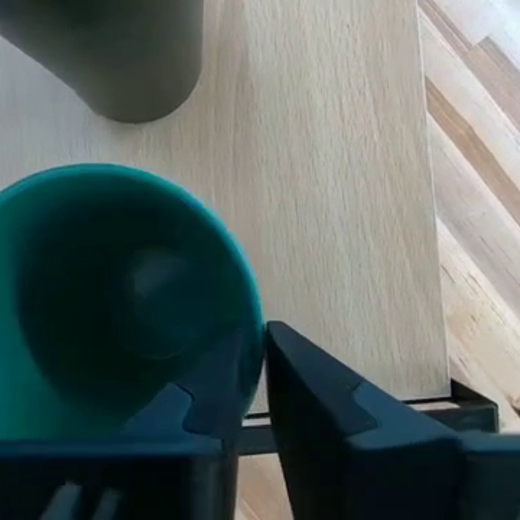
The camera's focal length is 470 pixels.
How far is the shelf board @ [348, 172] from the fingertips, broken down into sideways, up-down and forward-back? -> right: 0.050m; up: 0.019m; forward: 0.114m
